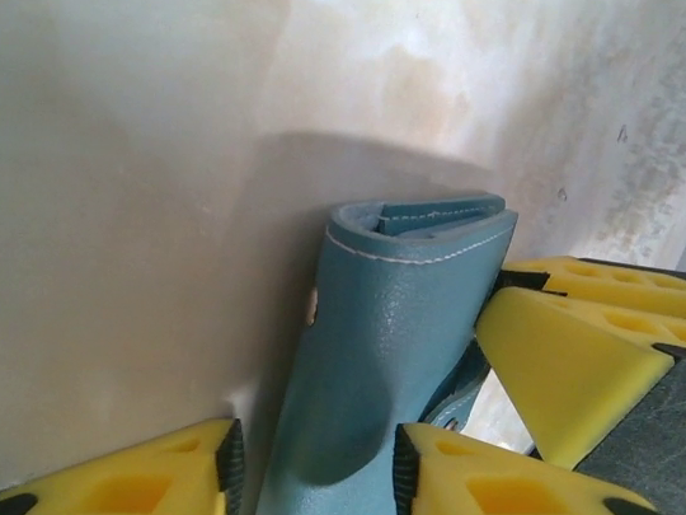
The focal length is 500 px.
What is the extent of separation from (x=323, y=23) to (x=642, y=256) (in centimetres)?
37.2

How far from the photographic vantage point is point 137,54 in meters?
0.054

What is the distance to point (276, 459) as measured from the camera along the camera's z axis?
0.309 feet

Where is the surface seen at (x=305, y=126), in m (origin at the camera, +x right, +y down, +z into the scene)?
(-0.006, -0.020, 0.078)

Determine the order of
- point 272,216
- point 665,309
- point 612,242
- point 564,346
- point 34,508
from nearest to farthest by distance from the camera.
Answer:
point 34,508 < point 272,216 < point 564,346 < point 665,309 < point 612,242

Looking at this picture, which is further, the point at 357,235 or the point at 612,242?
the point at 612,242

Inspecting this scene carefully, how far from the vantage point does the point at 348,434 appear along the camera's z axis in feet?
0.286

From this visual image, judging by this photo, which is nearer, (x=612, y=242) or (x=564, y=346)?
(x=564, y=346)

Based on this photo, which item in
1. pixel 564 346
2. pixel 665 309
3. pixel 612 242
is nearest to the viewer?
pixel 564 346

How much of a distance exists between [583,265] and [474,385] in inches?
2.03

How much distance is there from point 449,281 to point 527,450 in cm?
29.7

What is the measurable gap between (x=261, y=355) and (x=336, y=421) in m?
0.018

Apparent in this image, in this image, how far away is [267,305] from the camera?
0.087 meters

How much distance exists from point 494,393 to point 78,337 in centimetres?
19.7

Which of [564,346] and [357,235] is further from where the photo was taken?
[564,346]

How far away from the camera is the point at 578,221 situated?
211mm

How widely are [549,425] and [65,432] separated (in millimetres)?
95

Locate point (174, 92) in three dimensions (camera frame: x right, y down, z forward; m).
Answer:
(-0.020, -0.020, 0.059)

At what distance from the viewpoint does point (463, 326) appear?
11.2 centimetres

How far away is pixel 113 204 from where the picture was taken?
59 mm

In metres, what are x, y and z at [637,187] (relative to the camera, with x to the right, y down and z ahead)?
(0.152, -0.036, 0.266)

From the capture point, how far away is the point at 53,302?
58mm

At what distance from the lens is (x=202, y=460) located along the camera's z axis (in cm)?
7.1
